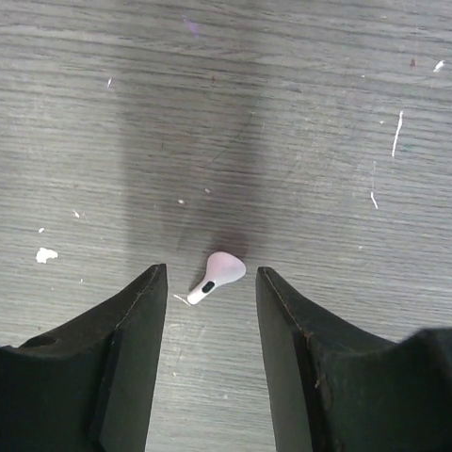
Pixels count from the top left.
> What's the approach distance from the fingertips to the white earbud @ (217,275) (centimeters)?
0.6 cm.
